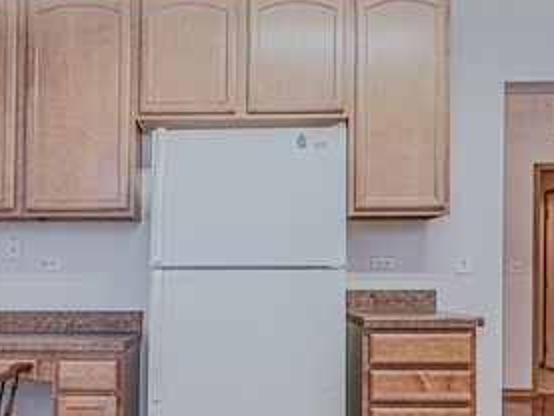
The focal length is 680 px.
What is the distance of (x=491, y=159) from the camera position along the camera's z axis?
11.6 ft

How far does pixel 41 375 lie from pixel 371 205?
1.62 m

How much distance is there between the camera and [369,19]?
3219 mm

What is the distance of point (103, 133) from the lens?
3.13m

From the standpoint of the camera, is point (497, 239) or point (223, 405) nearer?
point (223, 405)

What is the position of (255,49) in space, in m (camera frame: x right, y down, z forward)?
(-0.11, -0.71, 3.18)

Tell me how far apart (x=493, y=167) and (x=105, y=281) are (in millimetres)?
2018

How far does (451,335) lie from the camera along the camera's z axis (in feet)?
9.21

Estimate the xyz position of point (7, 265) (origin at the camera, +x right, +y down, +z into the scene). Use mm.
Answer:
(-1386, 291, 3385)

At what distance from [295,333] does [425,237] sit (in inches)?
44.4

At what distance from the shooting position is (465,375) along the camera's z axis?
2.79m

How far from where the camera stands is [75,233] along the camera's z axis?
341 centimetres

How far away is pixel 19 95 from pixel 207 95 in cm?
87

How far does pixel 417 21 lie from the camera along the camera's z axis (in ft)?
10.6

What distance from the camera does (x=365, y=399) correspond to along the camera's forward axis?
9.11 feet

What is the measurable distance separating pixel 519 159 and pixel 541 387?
2213mm

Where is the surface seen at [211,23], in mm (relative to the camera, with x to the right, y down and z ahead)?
(-308, -829, 3187)

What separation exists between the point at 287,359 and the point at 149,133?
1.38 m

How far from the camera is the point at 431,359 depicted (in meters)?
2.78

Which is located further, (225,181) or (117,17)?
(117,17)

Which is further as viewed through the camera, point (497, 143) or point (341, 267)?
point (497, 143)
